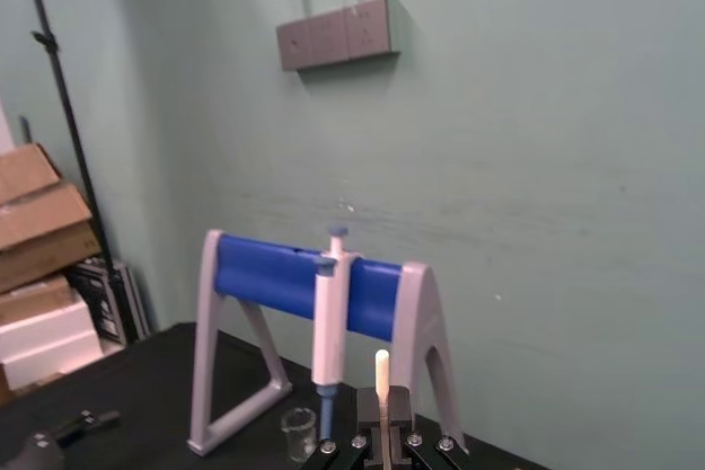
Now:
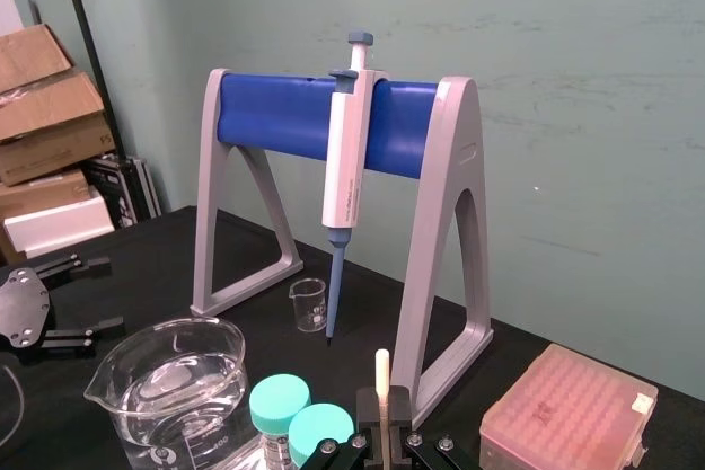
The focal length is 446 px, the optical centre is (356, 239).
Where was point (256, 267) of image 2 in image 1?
[248, 391]
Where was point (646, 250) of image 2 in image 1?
[600, 353]
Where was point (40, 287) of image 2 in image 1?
[57, 451]
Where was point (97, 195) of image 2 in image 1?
[79, 299]
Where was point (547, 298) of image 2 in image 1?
[520, 396]
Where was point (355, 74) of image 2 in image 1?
[334, 261]
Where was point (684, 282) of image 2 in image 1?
[635, 381]
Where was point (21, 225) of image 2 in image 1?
[2, 338]
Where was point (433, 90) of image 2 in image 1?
[398, 272]
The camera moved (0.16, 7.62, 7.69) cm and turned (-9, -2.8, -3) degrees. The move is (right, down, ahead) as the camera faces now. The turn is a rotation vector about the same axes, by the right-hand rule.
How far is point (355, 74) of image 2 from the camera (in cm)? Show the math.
Same point in image 1: (334, 261)
Lens distortion: small
Without the rotation = (334, 261) rotated by (9, 2.8, 3) degrees = (357, 190)
Shift in y = 190 - 74 = 116 px
Pixels from centre = 190 - 239 = -49 px
Depth = (focal length * move down - pixels from centre * move ahead) / shift = (446 * 7.62 - (-49) * 7.69) / 116 = (3398.52 - (-376.81)) / 116 = 3775.33 / 116 = 32.5 cm
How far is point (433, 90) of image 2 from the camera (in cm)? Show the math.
Same point in image 1: (398, 272)
Lens distortion: small
Without the rotation = (398, 272) rotated by (9, 2.8, 3) degrees = (420, 205)
Shift in y = 205 - 90 = 115 px
Pixels from centre = 205 - 239 = -34 px
Depth = (focal length * move down - pixels from centre * move ahead) / shift = (446 * 7.62 - (-34) * 7.69) / 115 = (3398.52 - (-261.46)) / 115 = 3659.98 / 115 = 31.8 cm
